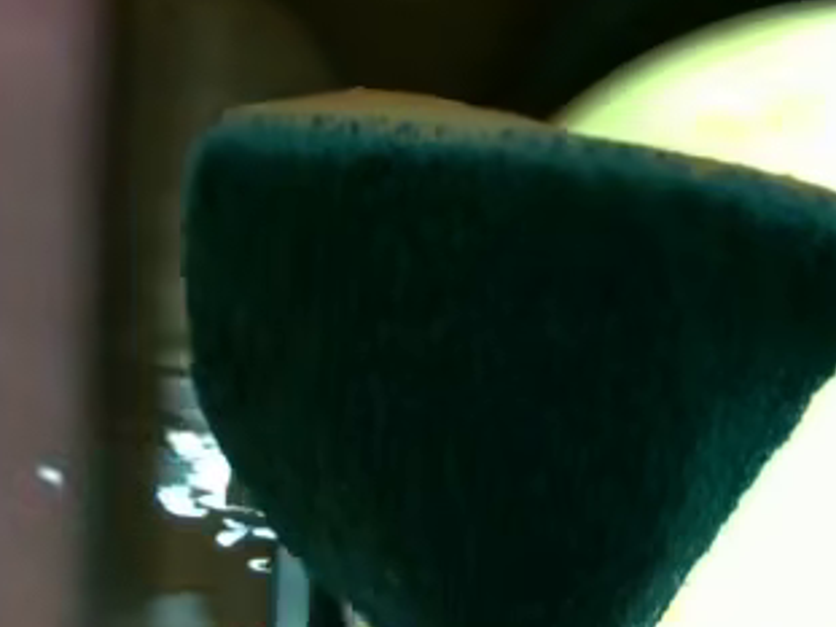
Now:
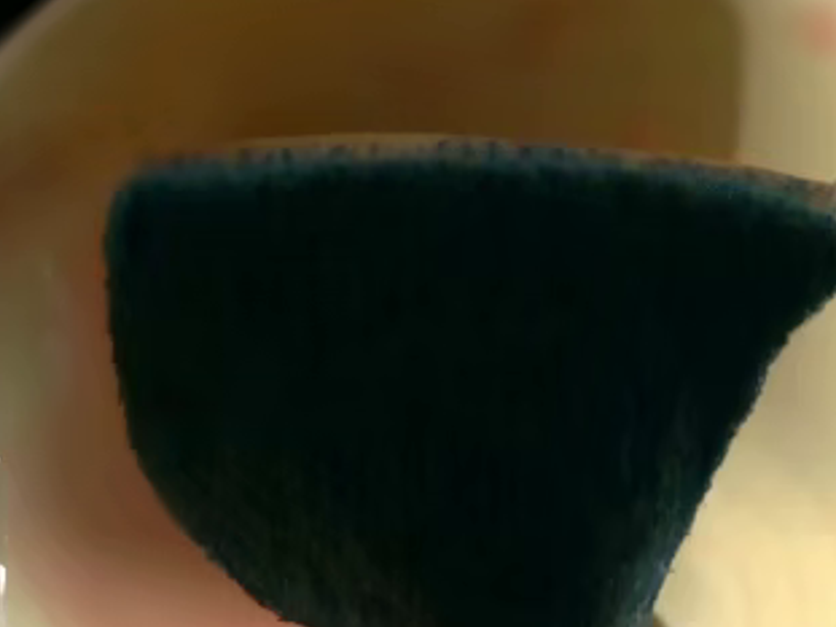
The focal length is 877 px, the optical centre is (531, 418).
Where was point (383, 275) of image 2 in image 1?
moved
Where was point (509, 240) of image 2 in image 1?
moved
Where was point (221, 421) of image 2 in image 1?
moved
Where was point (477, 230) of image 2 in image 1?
moved
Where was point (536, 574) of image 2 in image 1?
moved
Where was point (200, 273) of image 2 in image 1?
moved
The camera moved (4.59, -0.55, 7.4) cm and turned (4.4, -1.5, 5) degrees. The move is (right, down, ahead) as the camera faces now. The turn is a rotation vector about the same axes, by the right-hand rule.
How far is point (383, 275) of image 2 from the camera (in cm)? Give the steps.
Match in image 1: it moved, so can't triangulate
Estimated depth ≈ 7.4 cm
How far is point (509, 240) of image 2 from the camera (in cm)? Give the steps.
Match in image 1: it moved, so can't triangulate
Estimated depth ≈ 7.2 cm
